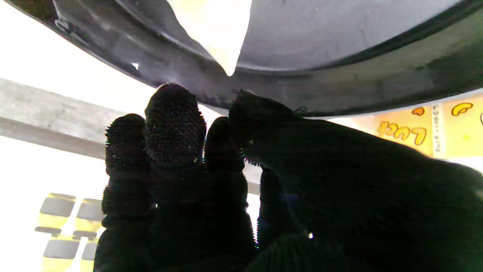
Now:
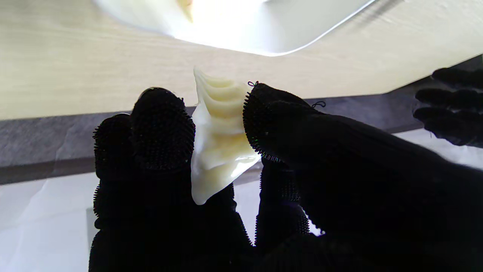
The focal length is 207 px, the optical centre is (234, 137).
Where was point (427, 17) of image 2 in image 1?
out of view
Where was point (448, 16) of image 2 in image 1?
out of view
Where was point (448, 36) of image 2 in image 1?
out of view
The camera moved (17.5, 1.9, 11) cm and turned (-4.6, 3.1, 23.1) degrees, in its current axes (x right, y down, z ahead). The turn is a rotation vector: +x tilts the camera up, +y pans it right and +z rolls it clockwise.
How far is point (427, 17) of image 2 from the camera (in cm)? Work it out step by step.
Match in image 1: out of view, so can't triangulate
Depth by eye ≈ 28.8 cm
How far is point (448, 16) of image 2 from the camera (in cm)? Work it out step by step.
Match in image 1: out of view, so can't triangulate
Depth by eye ≈ 30.0 cm
